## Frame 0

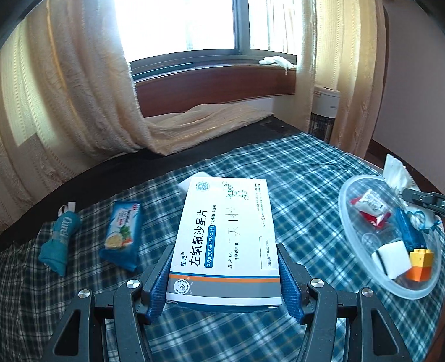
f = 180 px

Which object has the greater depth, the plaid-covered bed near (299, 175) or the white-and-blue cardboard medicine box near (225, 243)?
plaid-covered bed
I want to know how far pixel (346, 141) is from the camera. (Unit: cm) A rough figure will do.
90
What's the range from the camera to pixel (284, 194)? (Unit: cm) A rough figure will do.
27
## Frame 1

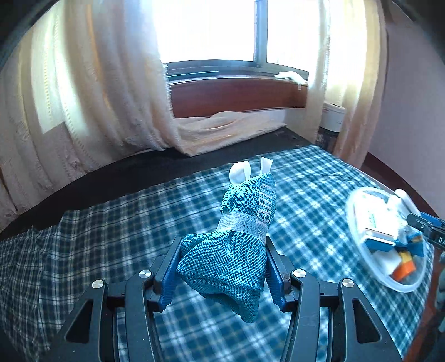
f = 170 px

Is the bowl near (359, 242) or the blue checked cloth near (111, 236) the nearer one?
bowl
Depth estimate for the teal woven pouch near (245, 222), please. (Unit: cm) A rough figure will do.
10
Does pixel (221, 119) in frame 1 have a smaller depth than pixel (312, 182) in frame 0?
No
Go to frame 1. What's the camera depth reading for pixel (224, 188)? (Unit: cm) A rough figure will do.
31
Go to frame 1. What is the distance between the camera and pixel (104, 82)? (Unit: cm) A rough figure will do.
18
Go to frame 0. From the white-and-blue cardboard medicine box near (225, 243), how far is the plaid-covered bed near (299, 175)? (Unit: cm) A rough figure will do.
25
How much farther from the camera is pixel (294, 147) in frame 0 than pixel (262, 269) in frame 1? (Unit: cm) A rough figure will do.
30
